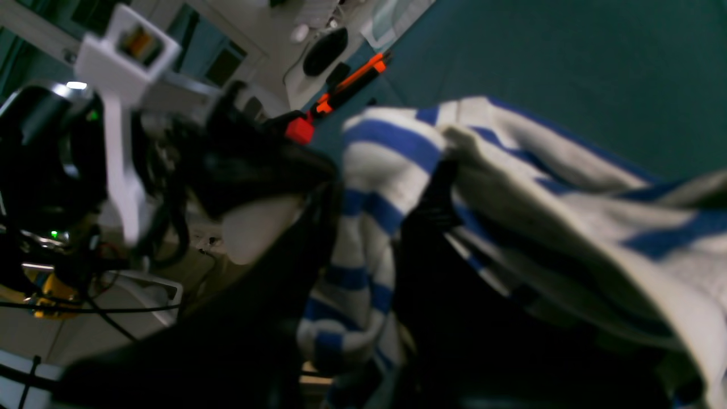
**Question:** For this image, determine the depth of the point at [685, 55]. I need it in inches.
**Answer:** 6.6 inches.

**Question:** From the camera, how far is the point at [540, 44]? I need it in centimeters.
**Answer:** The point at [540, 44] sits about 23.2 centimeters away.

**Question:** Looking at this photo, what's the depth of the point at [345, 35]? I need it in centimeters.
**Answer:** Maybe 41.4 centimeters.

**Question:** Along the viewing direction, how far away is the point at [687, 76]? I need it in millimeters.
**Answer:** Maybe 164 millimeters.

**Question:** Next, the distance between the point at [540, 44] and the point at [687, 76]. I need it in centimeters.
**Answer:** 9.5 centimeters

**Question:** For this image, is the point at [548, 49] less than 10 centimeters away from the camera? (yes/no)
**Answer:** No.

